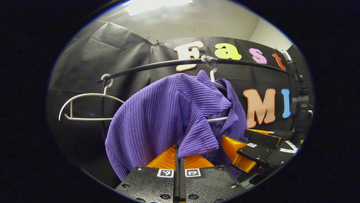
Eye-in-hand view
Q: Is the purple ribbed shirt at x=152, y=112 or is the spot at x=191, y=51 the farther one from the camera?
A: I'd go with the spot at x=191, y=51.
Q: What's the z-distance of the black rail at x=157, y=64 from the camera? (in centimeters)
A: Close to 22.8 cm.
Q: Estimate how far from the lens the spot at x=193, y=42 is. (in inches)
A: About 27.9 in from the camera.
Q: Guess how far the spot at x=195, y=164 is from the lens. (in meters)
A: I'd estimate 0.077 m.
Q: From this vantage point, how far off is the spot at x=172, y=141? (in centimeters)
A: Maybe 11.6 cm.
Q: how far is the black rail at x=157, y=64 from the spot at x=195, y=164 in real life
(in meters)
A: Best guess: 0.266 m.
